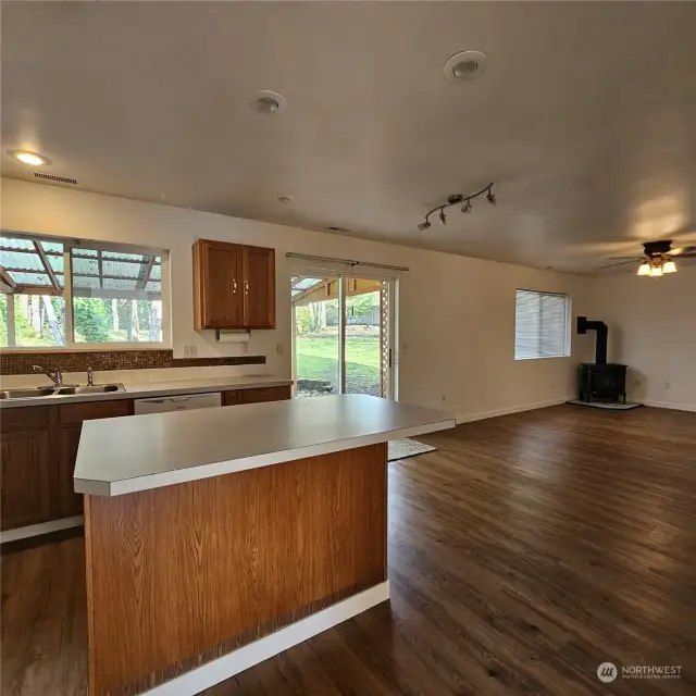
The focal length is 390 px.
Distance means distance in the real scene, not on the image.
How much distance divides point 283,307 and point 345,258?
1005 millimetres

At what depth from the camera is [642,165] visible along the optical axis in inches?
104

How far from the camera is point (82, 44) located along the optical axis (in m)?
1.55

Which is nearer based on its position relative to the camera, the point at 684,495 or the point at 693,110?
the point at 693,110

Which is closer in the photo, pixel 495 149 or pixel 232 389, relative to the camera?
pixel 495 149

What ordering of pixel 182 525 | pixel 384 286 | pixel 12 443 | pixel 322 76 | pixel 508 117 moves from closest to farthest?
pixel 182 525 < pixel 322 76 < pixel 508 117 < pixel 12 443 < pixel 384 286

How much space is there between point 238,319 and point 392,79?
2419 millimetres

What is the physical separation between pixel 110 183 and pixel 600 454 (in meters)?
5.47

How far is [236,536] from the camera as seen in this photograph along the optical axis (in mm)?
1587

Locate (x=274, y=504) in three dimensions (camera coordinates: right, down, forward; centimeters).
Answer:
(-31, 67, 168)

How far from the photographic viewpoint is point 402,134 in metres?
2.24

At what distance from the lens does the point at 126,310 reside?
3.49 meters

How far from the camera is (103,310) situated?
339 cm

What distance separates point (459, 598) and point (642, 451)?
3761 mm

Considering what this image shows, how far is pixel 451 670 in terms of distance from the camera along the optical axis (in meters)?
1.60

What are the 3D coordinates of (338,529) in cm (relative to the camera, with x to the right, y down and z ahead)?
(-4, 86, 187)

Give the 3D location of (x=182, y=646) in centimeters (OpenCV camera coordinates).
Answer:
(-62, 112, 148)

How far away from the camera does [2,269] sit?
2973mm

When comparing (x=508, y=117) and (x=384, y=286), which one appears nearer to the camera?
(x=508, y=117)

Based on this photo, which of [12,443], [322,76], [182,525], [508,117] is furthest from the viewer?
[12,443]

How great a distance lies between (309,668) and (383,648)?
0.33m

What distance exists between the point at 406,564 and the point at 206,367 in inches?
97.9

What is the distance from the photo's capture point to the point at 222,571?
1.56 metres
